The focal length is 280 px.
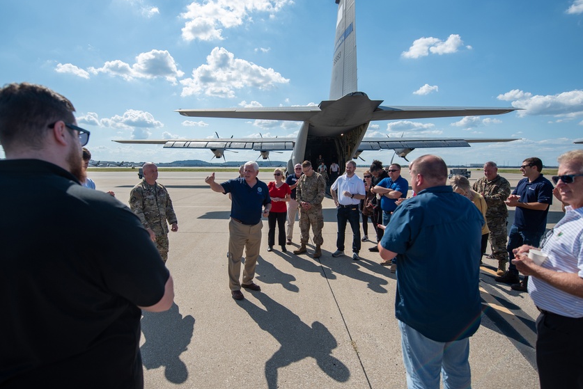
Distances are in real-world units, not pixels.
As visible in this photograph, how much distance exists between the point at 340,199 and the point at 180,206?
28.1ft

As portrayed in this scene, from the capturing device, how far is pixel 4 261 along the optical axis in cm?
92

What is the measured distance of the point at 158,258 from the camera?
1247 millimetres

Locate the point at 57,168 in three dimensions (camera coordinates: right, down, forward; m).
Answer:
(-0.96, -0.11, 1.11)

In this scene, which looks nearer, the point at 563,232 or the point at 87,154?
the point at 563,232

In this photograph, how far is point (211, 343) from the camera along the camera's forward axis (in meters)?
3.12

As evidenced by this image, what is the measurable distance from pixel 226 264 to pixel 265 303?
165 centimetres

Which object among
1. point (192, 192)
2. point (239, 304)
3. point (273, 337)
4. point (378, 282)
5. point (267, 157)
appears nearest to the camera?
point (273, 337)

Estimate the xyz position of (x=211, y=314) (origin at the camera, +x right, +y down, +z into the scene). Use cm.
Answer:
(-106, 157, 371)

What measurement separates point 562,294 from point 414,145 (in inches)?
864

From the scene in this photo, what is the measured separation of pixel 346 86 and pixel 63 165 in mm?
10760

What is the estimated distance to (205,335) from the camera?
3248 millimetres

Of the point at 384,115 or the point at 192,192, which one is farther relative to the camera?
the point at 192,192

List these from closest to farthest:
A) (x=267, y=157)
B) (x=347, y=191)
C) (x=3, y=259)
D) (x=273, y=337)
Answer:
1. (x=3, y=259)
2. (x=273, y=337)
3. (x=347, y=191)
4. (x=267, y=157)

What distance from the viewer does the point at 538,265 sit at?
6.44 ft

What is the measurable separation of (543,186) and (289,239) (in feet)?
15.9

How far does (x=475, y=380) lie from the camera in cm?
270

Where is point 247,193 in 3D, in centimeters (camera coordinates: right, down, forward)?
(-69, -1, 435)

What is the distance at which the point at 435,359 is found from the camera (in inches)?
80.3

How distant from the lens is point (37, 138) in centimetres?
113

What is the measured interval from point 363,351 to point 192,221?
24.0ft

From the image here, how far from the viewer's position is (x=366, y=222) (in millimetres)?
7479

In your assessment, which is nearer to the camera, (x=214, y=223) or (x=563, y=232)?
(x=563, y=232)
